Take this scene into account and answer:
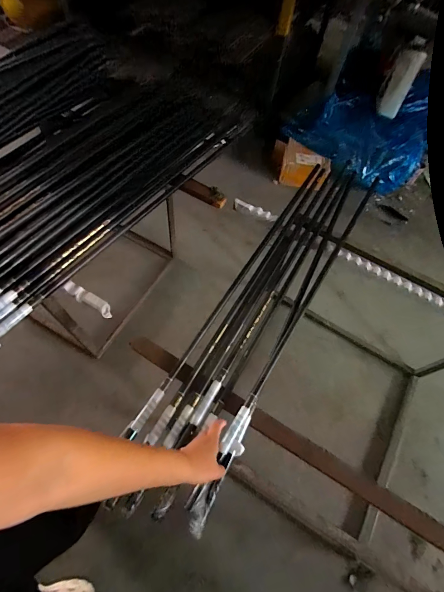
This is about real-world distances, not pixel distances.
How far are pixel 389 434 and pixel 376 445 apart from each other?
6.1 cm

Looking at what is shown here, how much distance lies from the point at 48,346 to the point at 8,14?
6.319ft

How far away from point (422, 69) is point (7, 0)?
215.2 centimetres

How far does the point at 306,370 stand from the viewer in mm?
1257

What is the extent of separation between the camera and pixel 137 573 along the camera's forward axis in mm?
971

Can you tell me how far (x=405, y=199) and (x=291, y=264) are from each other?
111.3cm

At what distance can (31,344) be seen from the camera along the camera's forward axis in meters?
1.101

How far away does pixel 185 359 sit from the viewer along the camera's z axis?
2.204ft

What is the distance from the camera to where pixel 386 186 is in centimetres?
151.1

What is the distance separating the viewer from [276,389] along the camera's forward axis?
1262 millimetres

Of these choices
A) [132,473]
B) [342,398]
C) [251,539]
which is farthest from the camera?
[342,398]

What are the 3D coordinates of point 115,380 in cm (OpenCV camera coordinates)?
(-39.0, 30.9, 114.2)

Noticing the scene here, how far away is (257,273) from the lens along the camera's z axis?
78.3 cm

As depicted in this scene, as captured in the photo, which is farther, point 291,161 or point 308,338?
point 291,161

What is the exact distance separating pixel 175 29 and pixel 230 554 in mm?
1962

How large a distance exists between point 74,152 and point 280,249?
0.593 meters

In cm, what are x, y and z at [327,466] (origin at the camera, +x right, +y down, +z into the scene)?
(20.4, 33.0, 60.7)

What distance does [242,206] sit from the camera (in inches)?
34.35

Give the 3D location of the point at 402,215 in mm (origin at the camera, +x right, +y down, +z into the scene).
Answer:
(890, -396, 1538)

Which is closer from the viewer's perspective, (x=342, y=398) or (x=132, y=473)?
(x=132, y=473)

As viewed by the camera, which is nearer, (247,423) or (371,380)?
(247,423)

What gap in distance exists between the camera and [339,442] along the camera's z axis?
1.097m

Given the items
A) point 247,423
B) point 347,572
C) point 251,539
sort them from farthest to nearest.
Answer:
1. point 251,539
2. point 347,572
3. point 247,423
